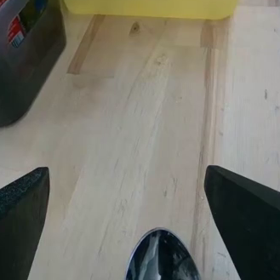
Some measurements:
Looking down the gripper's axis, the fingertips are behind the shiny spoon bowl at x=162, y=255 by 0.5 centimetres.
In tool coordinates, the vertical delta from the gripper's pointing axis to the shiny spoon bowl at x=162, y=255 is 4.5 centimetres down.
